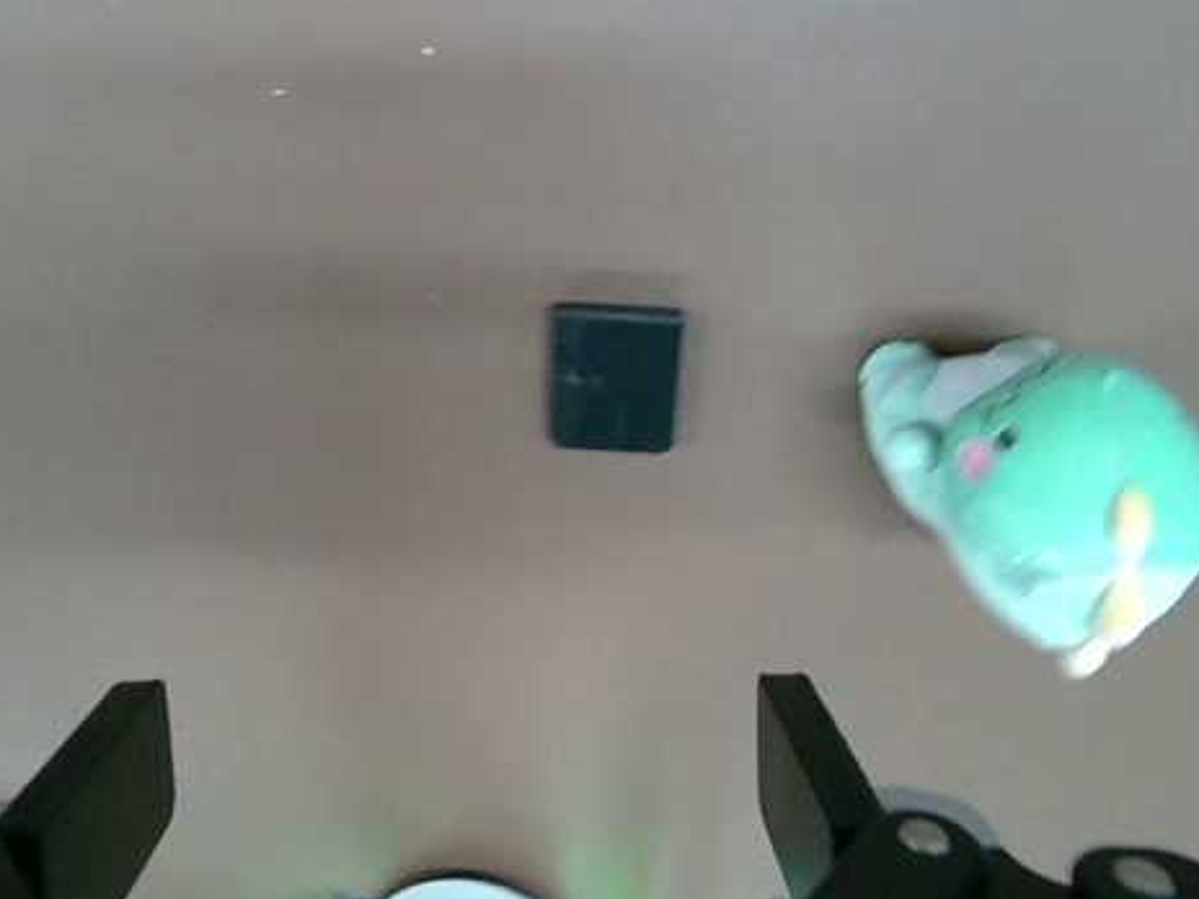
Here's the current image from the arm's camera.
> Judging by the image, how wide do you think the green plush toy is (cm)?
14.4
